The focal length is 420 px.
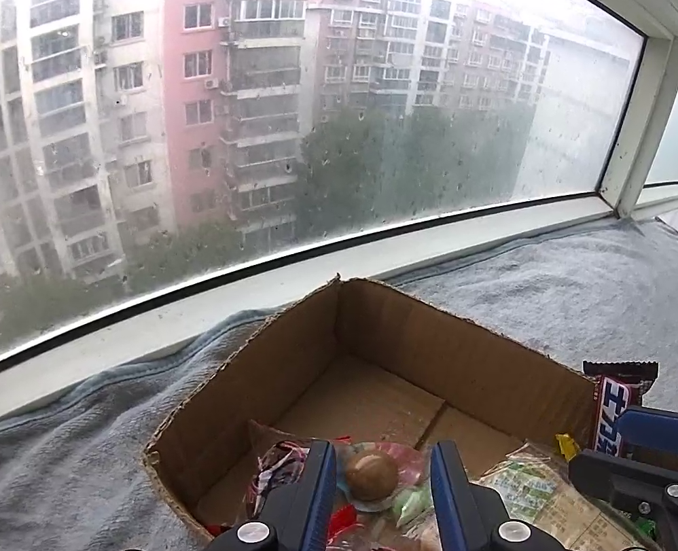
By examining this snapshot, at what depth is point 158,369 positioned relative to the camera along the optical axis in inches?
10.20

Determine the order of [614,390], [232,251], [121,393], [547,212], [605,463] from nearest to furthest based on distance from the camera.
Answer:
[605,463]
[614,390]
[121,393]
[232,251]
[547,212]

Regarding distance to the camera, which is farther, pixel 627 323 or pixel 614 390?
pixel 627 323

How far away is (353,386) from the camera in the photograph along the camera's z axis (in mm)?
259

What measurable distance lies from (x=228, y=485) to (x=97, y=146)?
21.4cm

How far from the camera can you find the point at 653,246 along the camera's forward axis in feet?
1.638

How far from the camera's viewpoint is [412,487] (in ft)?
0.627

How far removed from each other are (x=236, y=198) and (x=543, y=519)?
276 millimetres

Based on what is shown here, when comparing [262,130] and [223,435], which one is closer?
[223,435]

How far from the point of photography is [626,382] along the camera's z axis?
171 mm

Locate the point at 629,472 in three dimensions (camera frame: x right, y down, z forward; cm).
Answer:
(10.3, 6.6, 10.9)

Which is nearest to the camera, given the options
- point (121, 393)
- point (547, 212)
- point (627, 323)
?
point (121, 393)

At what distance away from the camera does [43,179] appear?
20.6 centimetres

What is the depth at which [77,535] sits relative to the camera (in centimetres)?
16.3

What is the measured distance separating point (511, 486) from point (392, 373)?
0.118m

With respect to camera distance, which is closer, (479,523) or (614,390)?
(479,523)

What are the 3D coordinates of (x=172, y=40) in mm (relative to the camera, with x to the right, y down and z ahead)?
(-101, -144, 208)

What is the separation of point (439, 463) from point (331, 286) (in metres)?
0.165

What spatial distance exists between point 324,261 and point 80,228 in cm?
19.6

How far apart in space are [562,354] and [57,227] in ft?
1.257

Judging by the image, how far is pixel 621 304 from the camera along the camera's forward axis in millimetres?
366

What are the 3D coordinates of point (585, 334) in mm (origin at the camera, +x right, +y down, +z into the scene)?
(217, 46, 321)

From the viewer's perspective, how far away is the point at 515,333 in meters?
0.316
